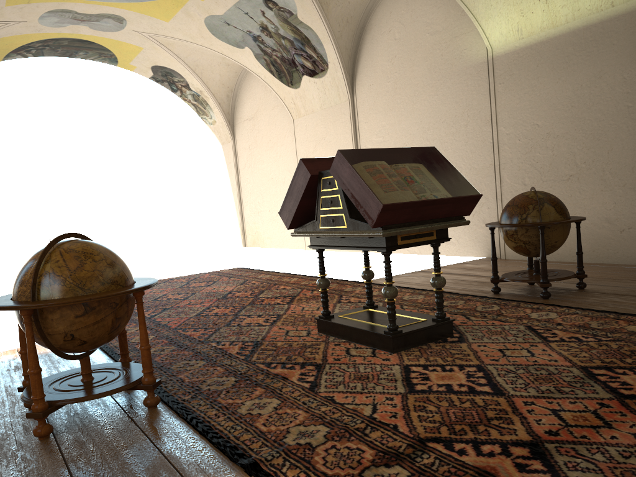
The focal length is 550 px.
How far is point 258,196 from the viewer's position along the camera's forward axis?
67.3ft

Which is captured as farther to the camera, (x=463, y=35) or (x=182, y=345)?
(x=463, y=35)

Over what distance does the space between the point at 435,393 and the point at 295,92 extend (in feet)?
46.0

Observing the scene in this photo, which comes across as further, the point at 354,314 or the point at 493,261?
the point at 493,261

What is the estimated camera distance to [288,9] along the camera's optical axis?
13.8 m

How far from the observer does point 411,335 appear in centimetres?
528

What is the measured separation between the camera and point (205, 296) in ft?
32.1

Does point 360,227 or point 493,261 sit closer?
point 360,227

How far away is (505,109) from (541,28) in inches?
60.7

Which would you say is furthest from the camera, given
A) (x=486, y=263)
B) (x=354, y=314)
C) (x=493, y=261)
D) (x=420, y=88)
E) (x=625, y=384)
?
(x=420, y=88)

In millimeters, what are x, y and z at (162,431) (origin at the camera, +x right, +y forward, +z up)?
(-1095, 3877, -1280)

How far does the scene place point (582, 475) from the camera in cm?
275

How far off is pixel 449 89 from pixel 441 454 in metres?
10.3

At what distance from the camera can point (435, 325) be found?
17.8 ft

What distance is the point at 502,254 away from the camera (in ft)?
37.0

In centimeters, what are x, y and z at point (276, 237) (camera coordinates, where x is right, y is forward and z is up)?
(-150, 1970, 43)

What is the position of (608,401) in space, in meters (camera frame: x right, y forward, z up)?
(1.91, 3.62, -1.00)

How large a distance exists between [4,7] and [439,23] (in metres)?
11.0

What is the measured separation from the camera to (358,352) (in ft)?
17.4

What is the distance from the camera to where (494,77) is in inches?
430

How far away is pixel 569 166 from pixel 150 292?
8261 millimetres

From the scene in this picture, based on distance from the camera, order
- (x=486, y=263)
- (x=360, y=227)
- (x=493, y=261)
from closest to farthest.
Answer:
(x=360, y=227)
(x=493, y=261)
(x=486, y=263)

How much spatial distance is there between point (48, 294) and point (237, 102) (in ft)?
59.2
